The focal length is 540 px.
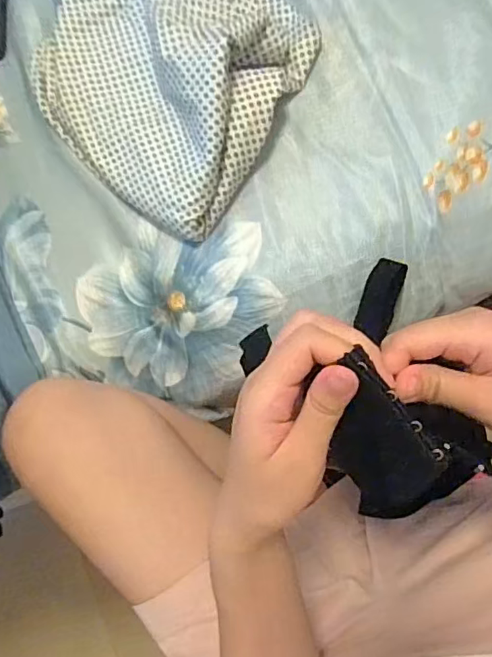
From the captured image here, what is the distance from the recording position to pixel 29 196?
1.843 ft

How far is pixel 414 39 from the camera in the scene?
1.655 ft

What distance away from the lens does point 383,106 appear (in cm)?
50.2

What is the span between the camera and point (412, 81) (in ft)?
1.634

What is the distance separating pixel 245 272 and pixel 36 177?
0.230 metres

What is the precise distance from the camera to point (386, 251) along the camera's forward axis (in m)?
0.488

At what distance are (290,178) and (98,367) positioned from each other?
0.254m

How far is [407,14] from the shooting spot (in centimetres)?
51.1

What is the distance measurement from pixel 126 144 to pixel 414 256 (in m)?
0.280

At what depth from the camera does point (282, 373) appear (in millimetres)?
240

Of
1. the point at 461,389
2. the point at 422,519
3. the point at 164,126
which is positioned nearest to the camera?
the point at 461,389

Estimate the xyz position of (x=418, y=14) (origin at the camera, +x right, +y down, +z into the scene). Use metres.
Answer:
(0.155, -0.275, 0.507)

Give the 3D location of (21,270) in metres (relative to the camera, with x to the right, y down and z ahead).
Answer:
(-0.212, -0.051, 0.546)

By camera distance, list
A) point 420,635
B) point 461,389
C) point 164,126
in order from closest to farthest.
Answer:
point 461,389
point 420,635
point 164,126

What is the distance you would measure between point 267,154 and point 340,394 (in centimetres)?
33.7

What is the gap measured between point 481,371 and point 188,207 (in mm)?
312

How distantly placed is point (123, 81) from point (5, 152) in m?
0.144

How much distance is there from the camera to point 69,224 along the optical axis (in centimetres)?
55.0

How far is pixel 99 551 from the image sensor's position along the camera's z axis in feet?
1.367

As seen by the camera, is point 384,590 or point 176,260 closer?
point 384,590

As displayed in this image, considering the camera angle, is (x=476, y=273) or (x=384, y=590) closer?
(x=384, y=590)

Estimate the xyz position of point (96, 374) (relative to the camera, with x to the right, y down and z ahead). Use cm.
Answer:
(-14.5, 4.8, 53.7)
